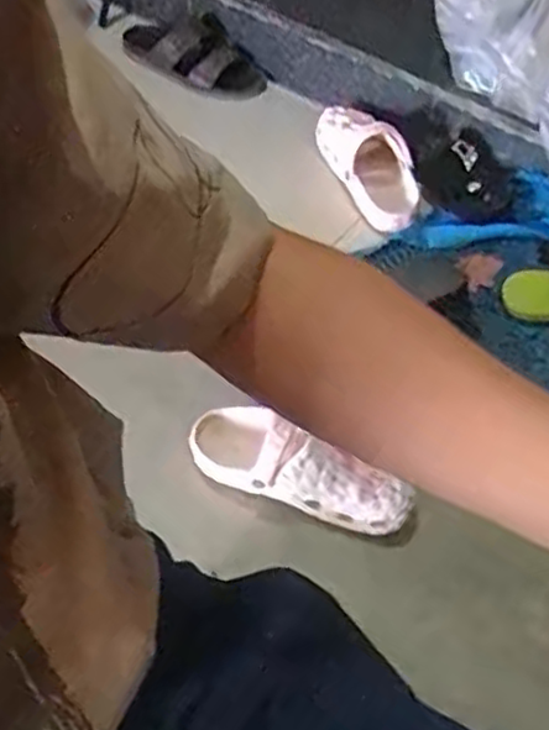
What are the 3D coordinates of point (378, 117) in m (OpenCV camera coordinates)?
(0.164, -0.388, 1.263)

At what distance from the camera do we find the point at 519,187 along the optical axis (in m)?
1.247

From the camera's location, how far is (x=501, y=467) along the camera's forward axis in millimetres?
333

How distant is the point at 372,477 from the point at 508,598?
7.56 inches

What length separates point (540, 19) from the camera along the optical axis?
115.4 centimetres

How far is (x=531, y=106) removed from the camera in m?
1.160

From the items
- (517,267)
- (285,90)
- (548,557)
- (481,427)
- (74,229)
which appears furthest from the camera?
(285,90)

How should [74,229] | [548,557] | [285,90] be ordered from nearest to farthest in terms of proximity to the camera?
[74,229]
[548,557]
[285,90]

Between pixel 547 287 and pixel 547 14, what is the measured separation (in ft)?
1.290

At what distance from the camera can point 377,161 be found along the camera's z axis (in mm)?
1267

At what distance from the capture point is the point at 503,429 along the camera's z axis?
33.1 cm

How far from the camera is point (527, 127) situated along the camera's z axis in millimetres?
1181

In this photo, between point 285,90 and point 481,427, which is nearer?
point 481,427

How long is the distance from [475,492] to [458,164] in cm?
97.2

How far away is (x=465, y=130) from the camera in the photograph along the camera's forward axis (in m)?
1.259

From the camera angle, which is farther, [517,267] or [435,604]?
[517,267]

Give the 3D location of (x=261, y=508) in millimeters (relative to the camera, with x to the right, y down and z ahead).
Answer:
(-15, 168, 944)

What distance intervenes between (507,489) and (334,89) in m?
1.137

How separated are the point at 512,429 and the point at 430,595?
0.603m

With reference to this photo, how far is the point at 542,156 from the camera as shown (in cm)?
118.5

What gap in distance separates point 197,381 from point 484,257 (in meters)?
0.502

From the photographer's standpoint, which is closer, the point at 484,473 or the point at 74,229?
the point at 74,229

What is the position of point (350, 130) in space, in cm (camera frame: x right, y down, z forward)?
(12.0, -36.8, 126.5)
